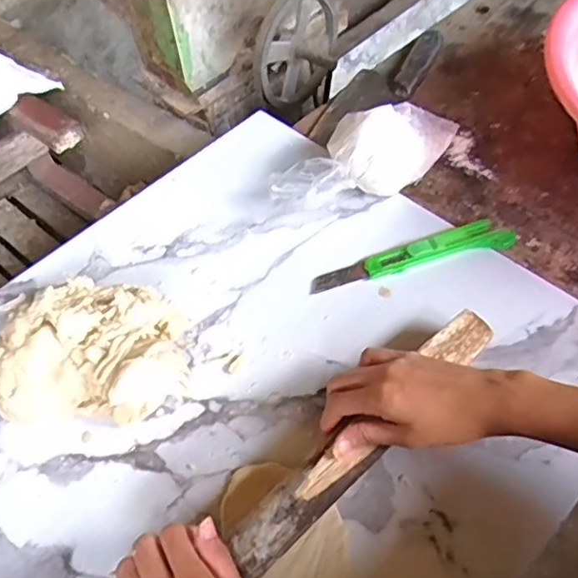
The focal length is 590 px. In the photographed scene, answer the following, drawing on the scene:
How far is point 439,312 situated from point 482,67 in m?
0.360

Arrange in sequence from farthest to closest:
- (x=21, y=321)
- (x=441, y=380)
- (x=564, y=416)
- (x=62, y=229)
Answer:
1. (x=62, y=229)
2. (x=21, y=321)
3. (x=441, y=380)
4. (x=564, y=416)

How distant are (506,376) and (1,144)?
97.7cm

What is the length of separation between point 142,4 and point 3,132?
34.1 centimetres

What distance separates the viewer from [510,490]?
0.428 m

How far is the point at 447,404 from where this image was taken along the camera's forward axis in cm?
38.9

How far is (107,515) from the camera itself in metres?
0.440

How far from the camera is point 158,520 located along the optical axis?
1.430 ft

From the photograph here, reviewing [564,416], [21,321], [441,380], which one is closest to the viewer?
[564,416]

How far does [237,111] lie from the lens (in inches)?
41.60

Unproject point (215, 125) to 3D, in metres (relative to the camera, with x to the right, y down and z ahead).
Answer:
(-0.127, -0.283, 1.035)

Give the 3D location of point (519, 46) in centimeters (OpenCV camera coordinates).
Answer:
(28.2, -29.7, 72.7)

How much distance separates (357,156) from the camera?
560mm

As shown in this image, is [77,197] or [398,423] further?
[77,197]

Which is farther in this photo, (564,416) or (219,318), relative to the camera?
(219,318)

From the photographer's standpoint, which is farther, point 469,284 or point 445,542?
point 469,284

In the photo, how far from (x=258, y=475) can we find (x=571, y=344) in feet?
0.908

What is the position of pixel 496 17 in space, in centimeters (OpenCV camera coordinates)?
(27.5, -35.8, 78.7)

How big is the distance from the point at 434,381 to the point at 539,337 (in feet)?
0.473

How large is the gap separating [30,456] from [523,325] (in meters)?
0.422

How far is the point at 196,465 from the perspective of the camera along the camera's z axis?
45.6 cm

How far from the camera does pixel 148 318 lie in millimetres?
495

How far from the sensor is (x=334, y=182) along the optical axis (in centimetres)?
58.3
